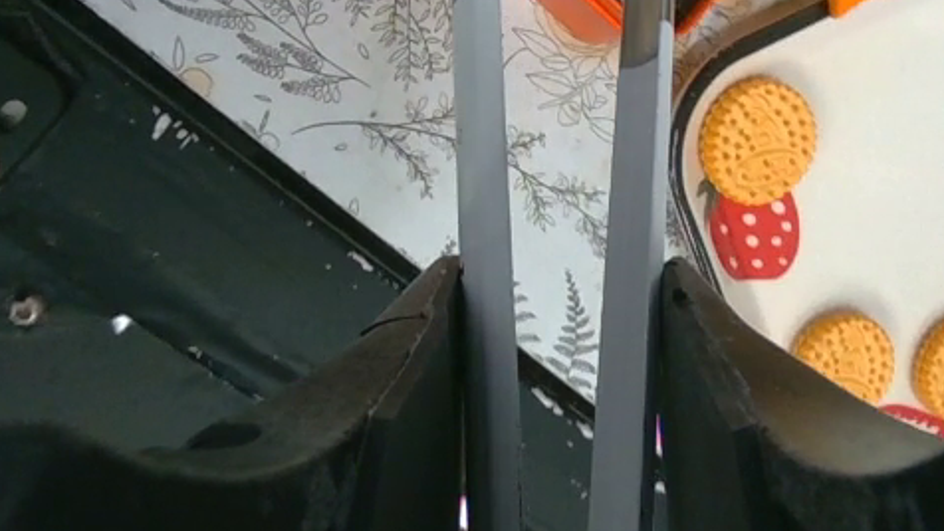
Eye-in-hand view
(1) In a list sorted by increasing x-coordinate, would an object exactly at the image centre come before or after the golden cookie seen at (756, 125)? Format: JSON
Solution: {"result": "before"}
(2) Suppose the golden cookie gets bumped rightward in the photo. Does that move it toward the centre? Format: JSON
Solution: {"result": "no"}
